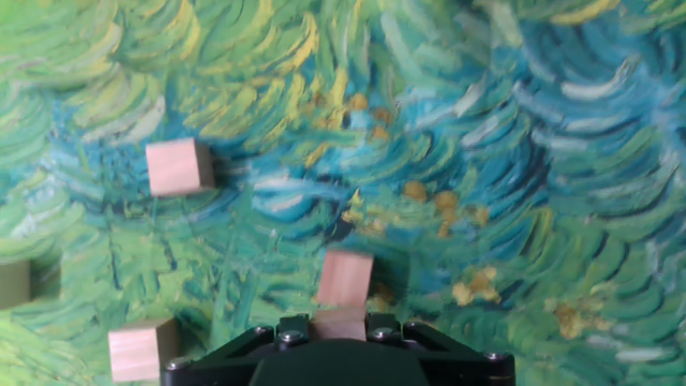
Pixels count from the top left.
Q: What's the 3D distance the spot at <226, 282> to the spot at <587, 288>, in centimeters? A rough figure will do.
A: 23cm
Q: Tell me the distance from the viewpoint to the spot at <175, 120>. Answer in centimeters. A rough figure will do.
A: 32cm
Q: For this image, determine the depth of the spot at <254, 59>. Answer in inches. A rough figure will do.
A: 12in
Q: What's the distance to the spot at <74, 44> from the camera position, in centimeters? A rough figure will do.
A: 33cm
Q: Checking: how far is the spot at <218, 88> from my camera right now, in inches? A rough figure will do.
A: 13in
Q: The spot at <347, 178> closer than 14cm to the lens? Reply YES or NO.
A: NO
